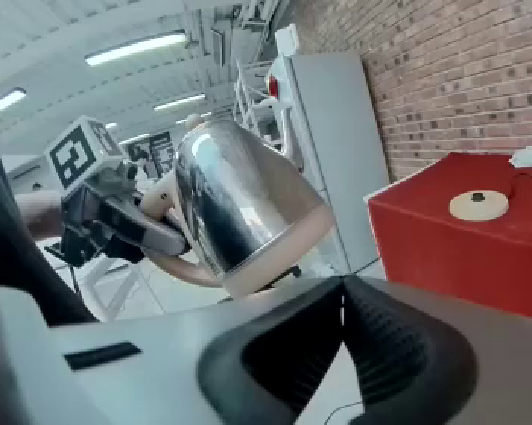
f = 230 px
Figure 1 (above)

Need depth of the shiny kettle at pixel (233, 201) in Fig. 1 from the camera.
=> 0.232 metres
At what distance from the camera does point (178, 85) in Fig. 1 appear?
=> 4.501 metres
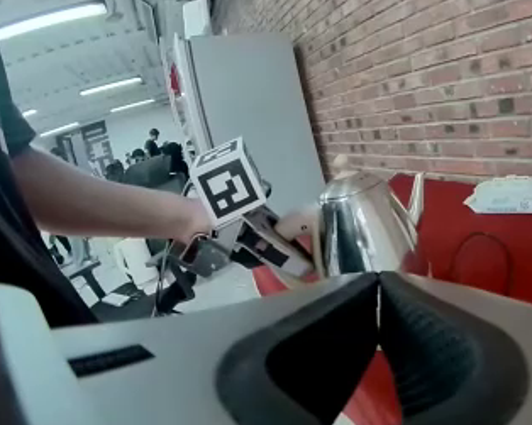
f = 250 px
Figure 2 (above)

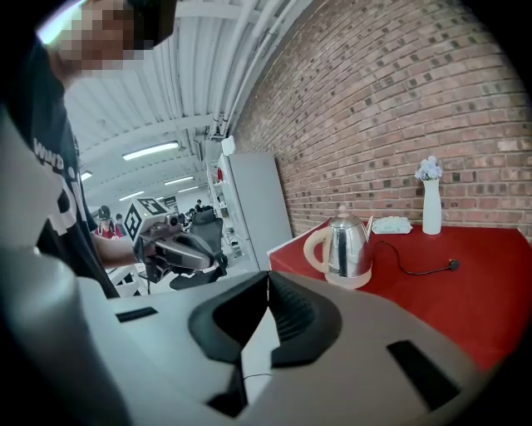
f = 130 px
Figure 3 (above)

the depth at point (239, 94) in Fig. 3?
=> 1.331 metres
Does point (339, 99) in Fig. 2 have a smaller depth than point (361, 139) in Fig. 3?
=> no
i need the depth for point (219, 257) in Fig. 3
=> 1.174 metres
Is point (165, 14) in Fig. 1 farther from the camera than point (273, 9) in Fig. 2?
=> yes
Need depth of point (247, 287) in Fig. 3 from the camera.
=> 0.073 metres
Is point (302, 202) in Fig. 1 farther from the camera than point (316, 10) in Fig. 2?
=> no
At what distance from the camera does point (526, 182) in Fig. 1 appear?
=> 0.386 metres
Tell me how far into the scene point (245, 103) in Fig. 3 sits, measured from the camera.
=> 1.604 metres
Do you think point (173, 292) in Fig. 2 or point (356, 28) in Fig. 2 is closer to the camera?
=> point (356, 28) in Fig. 2
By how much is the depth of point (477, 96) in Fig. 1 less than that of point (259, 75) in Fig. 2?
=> 0.534 metres
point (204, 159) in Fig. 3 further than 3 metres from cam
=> yes
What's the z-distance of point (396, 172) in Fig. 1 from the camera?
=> 1.406 metres
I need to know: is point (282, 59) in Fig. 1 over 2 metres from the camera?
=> no
